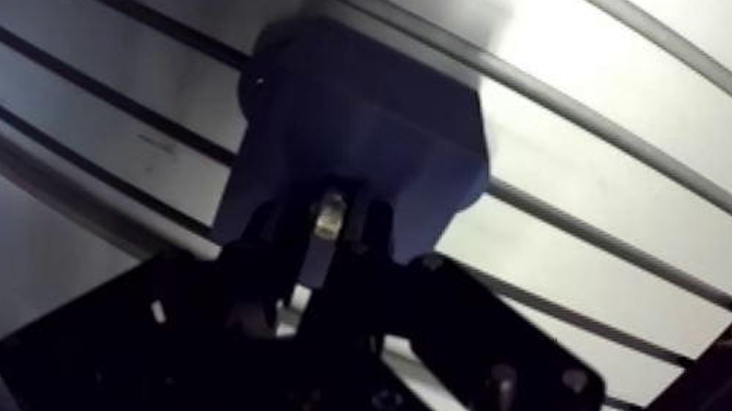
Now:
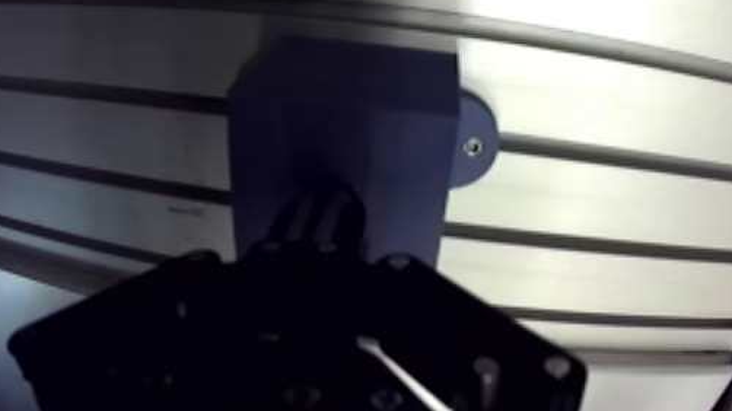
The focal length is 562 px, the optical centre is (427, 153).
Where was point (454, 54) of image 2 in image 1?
[475, 90]
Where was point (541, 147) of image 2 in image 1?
[514, 198]
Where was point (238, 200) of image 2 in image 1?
[240, 164]
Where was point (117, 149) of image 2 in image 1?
[109, 60]
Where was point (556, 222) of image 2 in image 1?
[503, 268]
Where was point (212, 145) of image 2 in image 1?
[207, 90]
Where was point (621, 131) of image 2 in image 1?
[592, 208]
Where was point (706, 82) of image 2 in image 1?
[681, 189]
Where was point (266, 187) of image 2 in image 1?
[269, 159]
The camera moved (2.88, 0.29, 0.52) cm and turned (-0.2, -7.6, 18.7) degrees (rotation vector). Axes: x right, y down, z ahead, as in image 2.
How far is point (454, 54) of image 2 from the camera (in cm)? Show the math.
Match in image 1: (475, 90)
Lens distortion: small
Corrected for the turn = (475, 90) rotated by (0.2, 7.6, -18.7) degrees = (526, 62)
Shift in x = 526 - 454 = 72 px
Pixels from centre = 526 - 427 = 99 px
Depth = (focal length * move right - pixels from centre * move ahead) / shift = (562 * 2.88 - 99 * 0.52) / 72 = (1618.56 - 51.48) / 72 = 1567.08 / 72 = 21.8 cm
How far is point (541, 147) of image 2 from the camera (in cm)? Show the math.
Match in image 1: (514, 198)
Lens distortion: small
Corrected for the turn = (514, 198) rotated by (0.2, 7.6, -18.7) degrees = (601, 154)
Shift in x = 601 - 541 = 60 px
Pixels from centre = 601 - 427 = 174 px
Depth = (focal length * move right - pixels from centre * move ahead) / shift = (562 * 2.88 - 174 * 0.52) / 60 = (1618.56 - 90.48) / 60 = 1528.08 / 60 = 25.5 cm
